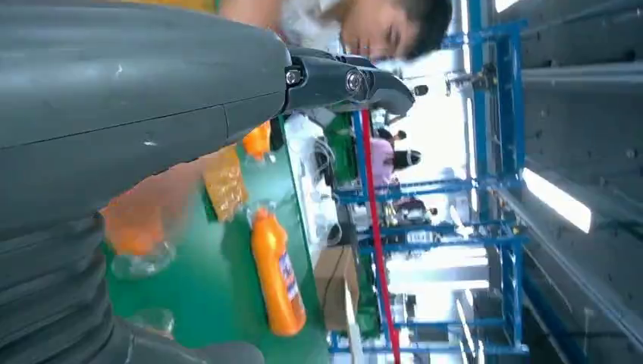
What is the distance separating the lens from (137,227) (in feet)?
1.25

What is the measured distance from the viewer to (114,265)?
1.137 feet

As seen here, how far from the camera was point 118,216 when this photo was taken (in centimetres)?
35.8
